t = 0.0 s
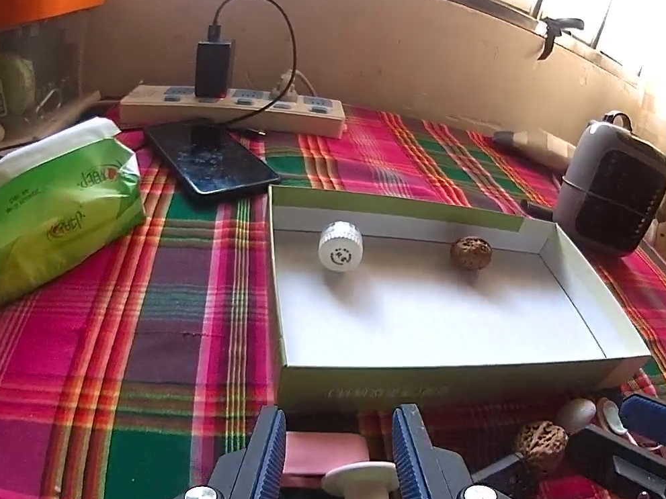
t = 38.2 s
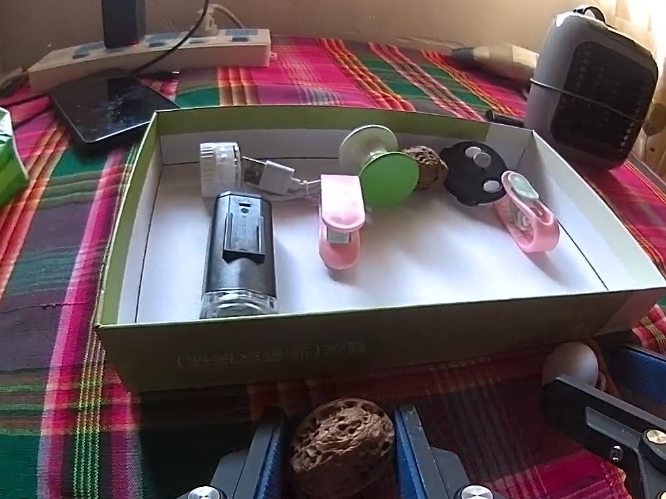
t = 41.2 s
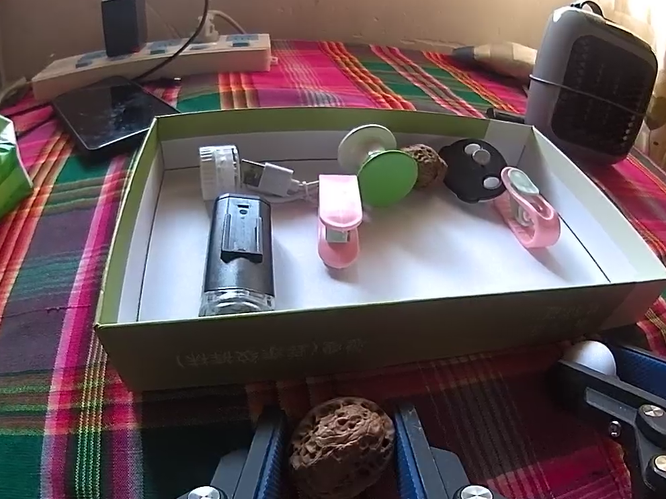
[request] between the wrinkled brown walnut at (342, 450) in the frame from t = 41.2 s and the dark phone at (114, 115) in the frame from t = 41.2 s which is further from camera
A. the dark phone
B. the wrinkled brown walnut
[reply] A.
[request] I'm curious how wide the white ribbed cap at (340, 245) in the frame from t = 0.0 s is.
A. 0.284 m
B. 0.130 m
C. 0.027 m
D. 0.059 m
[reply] C.
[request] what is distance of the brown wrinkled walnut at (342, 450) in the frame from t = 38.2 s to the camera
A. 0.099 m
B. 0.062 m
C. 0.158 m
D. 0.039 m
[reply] A.
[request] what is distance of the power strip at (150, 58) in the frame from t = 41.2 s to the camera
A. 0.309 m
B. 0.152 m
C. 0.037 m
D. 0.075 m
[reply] A.
